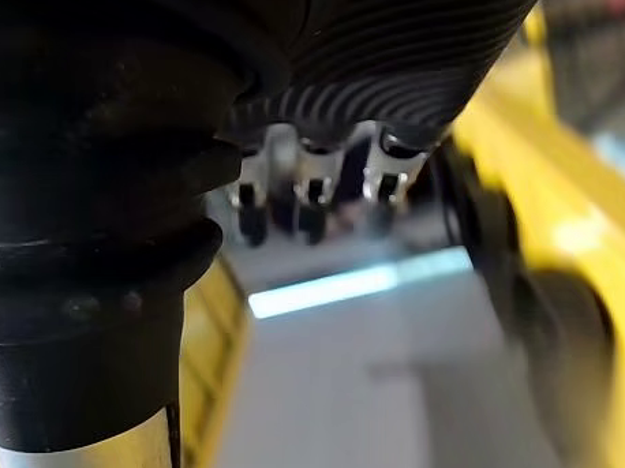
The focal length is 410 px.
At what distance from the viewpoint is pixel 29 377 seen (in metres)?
0.055

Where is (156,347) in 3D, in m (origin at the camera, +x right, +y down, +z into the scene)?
(-0.025, 0.018, 0.063)

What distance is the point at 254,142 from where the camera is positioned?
0.385 ft

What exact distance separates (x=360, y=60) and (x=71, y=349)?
0.072 metres

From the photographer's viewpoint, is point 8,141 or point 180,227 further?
point 180,227

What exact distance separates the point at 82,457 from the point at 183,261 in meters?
0.039

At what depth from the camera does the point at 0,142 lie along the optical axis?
45 mm

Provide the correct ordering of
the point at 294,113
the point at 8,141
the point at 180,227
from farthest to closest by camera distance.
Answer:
the point at 294,113 → the point at 180,227 → the point at 8,141

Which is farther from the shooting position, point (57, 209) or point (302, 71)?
point (302, 71)

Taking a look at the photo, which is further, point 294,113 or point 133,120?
point 294,113

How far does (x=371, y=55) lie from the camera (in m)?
0.083

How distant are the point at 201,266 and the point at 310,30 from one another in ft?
0.141

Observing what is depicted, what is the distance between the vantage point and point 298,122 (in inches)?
4.14

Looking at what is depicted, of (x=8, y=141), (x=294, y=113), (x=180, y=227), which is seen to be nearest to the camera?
(x=8, y=141)

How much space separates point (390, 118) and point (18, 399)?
9.6 cm

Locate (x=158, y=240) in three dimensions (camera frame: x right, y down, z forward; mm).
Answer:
(-24, 1, 62)

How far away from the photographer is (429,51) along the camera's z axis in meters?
0.084

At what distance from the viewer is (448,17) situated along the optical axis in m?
0.076

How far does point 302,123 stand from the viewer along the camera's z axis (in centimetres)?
10.6

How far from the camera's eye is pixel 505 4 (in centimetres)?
7.6

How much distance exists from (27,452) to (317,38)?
3.37 inches

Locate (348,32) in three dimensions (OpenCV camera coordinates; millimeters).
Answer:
(6, -34, 76)
